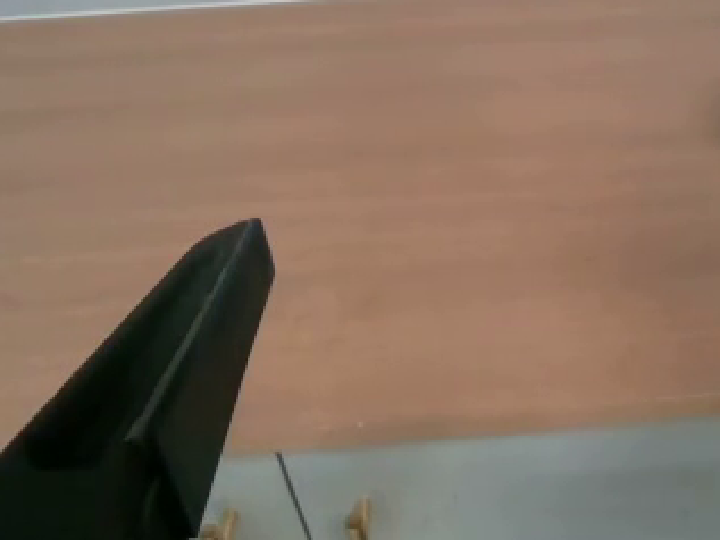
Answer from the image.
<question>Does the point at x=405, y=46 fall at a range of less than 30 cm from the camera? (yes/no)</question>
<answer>No.</answer>
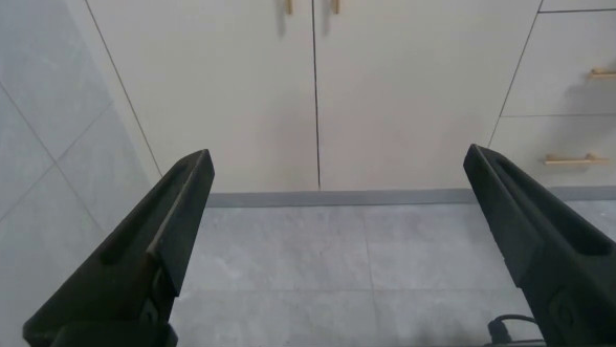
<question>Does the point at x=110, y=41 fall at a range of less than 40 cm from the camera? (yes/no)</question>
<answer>No.</answer>
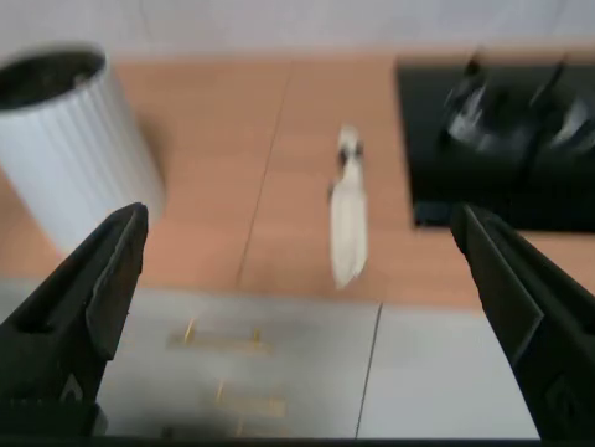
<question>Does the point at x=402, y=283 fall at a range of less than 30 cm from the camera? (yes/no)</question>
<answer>No.</answer>
